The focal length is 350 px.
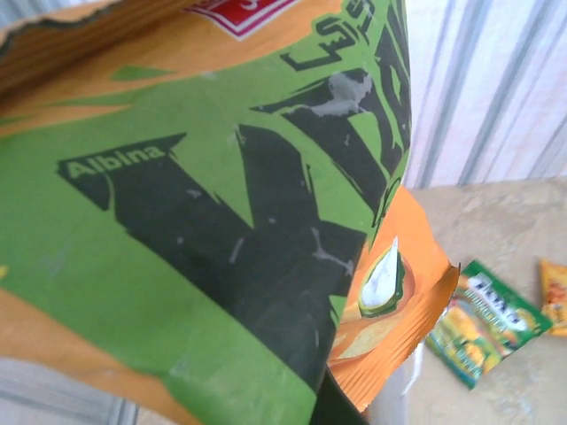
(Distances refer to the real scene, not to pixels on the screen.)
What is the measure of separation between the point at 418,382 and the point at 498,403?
0.336 feet

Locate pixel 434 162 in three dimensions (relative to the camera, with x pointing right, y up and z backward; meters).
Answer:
(0.293, 0.091, -0.653)

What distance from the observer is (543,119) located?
0.580 metres

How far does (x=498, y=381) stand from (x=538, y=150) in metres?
0.422

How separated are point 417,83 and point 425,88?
0.017 metres

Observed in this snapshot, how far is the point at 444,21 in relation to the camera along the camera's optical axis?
0.456 m

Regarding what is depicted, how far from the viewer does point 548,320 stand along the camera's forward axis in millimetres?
494

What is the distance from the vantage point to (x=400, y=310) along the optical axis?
135 millimetres

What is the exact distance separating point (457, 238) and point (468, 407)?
0.278m

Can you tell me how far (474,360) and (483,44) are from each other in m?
0.441

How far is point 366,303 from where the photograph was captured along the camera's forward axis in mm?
112

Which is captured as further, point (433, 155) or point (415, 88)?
point (433, 155)

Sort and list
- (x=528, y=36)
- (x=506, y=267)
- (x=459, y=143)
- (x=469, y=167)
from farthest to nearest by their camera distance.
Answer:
(x=469, y=167)
(x=459, y=143)
(x=506, y=267)
(x=528, y=36)

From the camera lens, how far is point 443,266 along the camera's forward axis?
160 millimetres

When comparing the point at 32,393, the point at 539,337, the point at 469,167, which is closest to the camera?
the point at 32,393

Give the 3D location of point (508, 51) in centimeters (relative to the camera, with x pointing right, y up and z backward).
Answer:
(32.8, 22.7, -48.9)

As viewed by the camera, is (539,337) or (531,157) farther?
(531,157)

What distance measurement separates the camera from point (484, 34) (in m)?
0.470

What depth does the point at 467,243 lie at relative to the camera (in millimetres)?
615

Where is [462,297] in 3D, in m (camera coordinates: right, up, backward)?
(0.280, -0.135, -0.527)

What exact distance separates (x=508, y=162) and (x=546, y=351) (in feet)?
1.119

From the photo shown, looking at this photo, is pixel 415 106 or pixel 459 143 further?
pixel 459 143

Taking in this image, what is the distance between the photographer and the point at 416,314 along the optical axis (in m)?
0.148
